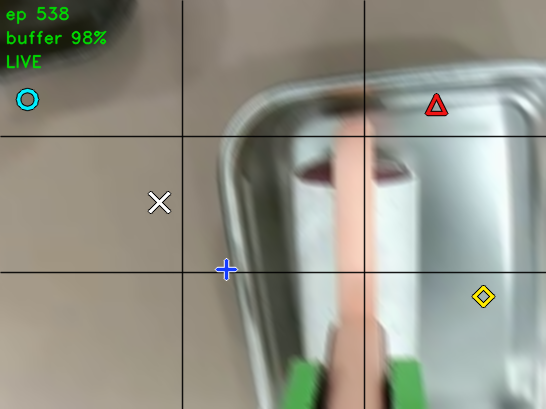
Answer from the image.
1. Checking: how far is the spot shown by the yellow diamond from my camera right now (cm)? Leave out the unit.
24.5
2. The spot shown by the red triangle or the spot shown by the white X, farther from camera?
spot shown by the white X
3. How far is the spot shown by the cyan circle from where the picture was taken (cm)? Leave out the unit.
26.3
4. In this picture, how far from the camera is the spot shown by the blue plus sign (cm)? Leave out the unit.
26.4
